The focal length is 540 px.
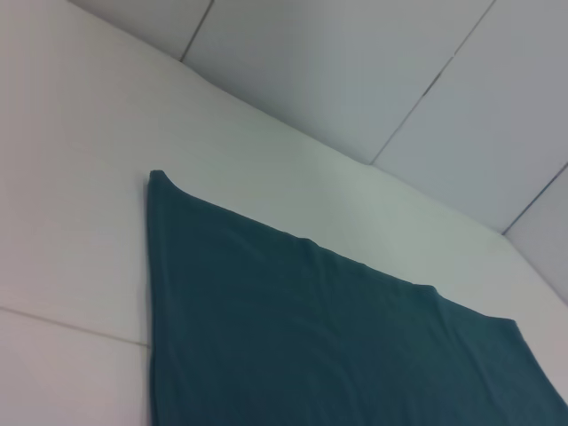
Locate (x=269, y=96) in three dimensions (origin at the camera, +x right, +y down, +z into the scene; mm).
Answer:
(-15, -200, 897)

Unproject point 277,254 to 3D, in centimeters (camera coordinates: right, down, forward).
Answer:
(-0.1, 3.7, 52.5)

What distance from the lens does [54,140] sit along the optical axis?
1.519ft

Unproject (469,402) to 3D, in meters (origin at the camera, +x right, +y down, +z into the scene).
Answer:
(0.179, 0.174, 0.511)

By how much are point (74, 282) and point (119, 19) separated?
563 mm

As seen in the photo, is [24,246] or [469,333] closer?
[24,246]

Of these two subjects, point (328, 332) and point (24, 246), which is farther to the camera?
point (328, 332)

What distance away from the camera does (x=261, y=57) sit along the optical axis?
859 millimetres

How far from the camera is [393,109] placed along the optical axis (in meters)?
0.96

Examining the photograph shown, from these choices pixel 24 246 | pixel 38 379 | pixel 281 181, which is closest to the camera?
pixel 38 379

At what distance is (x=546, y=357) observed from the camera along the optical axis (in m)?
0.73

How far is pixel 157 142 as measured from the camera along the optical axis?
0.57 meters

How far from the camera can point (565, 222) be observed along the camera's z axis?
107.4 cm

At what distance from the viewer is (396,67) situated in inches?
35.98

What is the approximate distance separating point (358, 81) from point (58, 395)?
0.75 meters

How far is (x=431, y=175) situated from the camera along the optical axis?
1.05m

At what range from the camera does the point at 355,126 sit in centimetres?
95.9

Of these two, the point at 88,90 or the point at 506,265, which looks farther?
the point at 506,265

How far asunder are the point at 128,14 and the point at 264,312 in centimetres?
55.2

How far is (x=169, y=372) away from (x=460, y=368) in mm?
344

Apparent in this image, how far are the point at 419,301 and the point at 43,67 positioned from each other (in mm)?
483

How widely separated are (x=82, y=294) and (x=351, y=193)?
53.2 cm

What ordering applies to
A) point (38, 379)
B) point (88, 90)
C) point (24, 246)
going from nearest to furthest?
point (38, 379)
point (24, 246)
point (88, 90)
